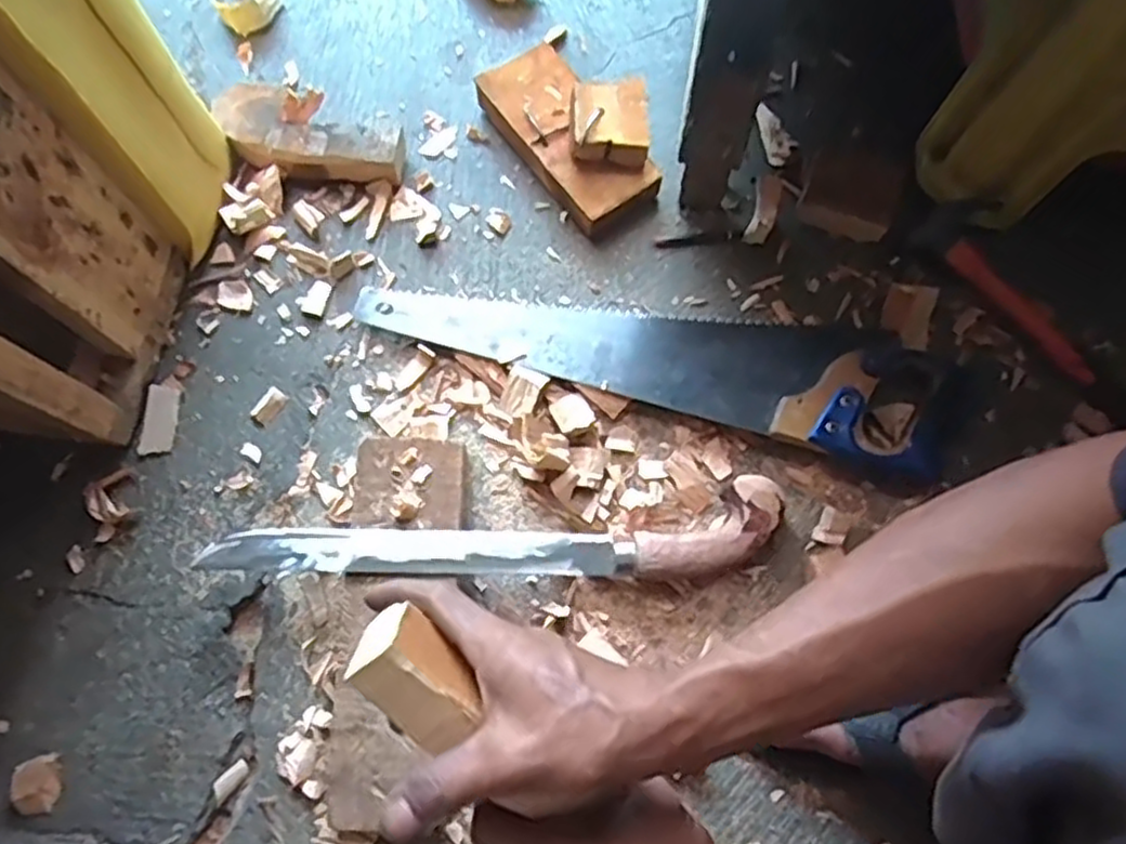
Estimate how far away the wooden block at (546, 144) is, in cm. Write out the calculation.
Edges: (505, 62), (630, 211)
Physical size ≈ 17.5 cm
Apparent size = √((630 − 505)² + (211 − 62)²) = 194 px
Focal length ≈ 770 px
Distance from the camera = focal length × physical size / apparent size = 770 × 17.5 / 194 = 69.5 cm
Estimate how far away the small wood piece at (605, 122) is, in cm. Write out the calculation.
Edges: (630, 76), (630, 168)
Physical size ≈ 7.9 cm
Apparent size = 168 − 76 = 92 px
Distance from the camera = focal length × physical size / apparent size = 770 × 7.9 / 92 = 66.1 cm
